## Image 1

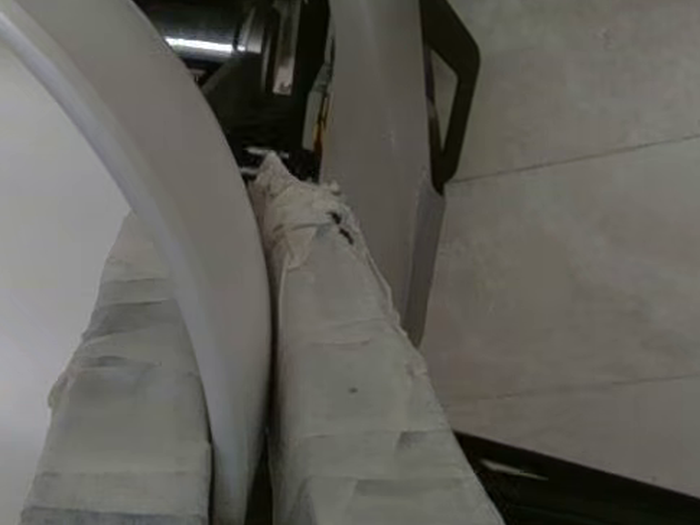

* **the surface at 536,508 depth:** 36 cm.
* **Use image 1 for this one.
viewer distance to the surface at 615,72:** 112 cm.
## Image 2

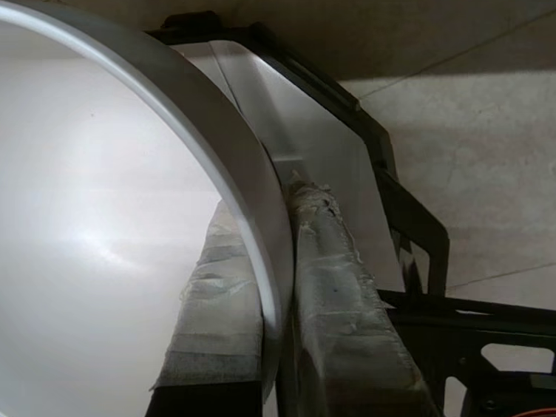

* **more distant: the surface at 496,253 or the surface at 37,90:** The surface at 496,253.
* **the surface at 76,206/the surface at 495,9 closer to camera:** The surface at 76,206.
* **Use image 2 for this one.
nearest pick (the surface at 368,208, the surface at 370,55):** The surface at 368,208.
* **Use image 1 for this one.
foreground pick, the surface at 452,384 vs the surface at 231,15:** The surface at 231,15.
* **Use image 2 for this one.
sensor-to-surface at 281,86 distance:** 42 cm.
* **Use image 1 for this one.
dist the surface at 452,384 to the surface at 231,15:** 65 cm.
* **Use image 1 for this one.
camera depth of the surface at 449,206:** 122 cm.
